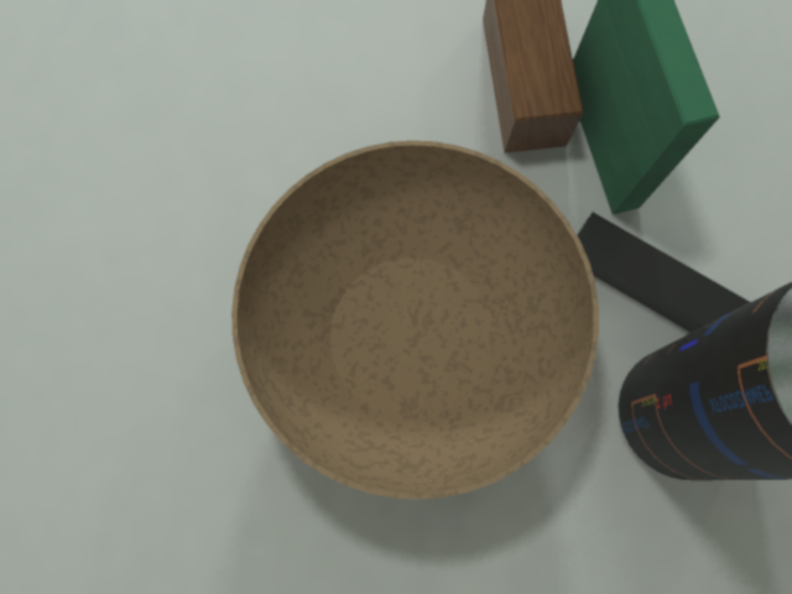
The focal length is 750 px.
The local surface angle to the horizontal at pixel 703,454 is 90°.
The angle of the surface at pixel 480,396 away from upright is 50°.
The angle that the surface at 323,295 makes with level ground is 41°.
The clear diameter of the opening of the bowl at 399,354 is 12.2 centimeters.
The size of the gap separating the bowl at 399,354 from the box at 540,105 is 3.4 centimeters.
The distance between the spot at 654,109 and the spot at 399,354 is 13.2 centimeters.
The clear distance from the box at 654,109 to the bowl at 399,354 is 4.0 centimeters.
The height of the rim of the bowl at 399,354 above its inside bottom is 4.9 centimeters.
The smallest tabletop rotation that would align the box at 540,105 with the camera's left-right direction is 83°.
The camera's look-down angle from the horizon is 76°.
